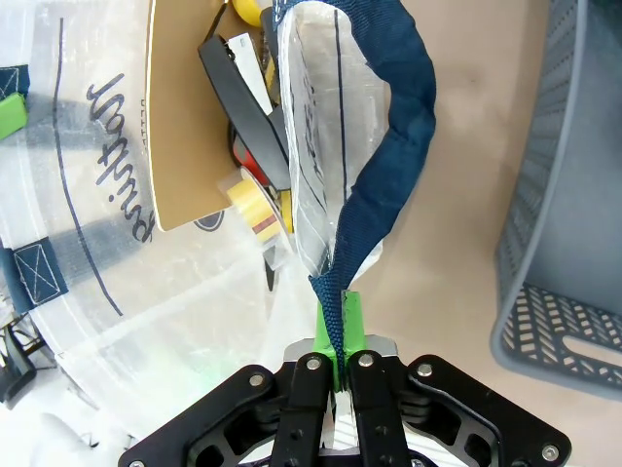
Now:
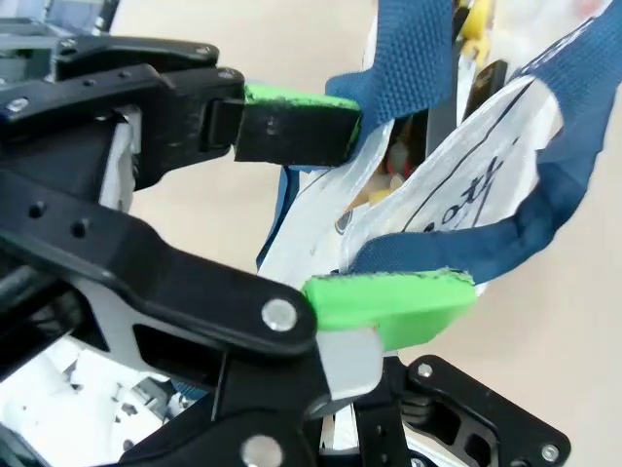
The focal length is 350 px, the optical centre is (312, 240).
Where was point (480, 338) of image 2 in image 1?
[406, 294]
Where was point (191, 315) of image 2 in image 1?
on the gripper
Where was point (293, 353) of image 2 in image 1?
on the gripper
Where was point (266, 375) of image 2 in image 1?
on the gripper
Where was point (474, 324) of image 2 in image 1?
[393, 280]
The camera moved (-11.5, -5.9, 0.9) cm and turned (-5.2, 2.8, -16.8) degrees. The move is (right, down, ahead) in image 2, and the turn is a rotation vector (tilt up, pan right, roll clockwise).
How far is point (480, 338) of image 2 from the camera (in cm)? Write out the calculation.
In image 1: (406, 294)
Lens distortion: too large to triangulate
Depth ≈ 32.7 cm
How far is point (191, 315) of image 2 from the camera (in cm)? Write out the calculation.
In image 1: it moves with the camera, so can't triangulate
Depth ≈ 5.8 cm
